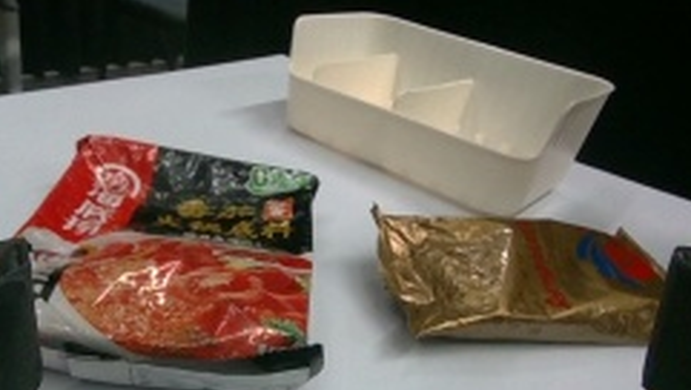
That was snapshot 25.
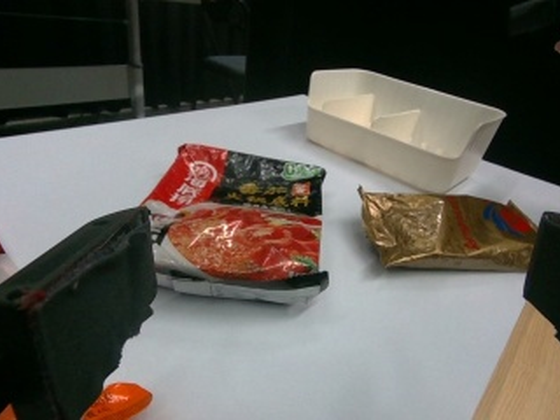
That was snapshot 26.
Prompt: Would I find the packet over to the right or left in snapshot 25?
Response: Right

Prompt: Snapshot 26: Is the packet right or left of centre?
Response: Right

